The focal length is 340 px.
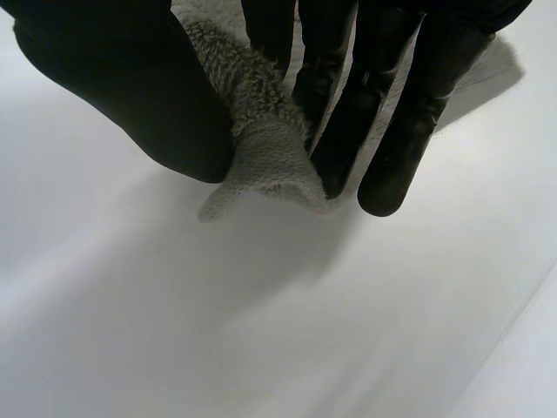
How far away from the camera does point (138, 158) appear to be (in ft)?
0.757

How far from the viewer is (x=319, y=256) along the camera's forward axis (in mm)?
218
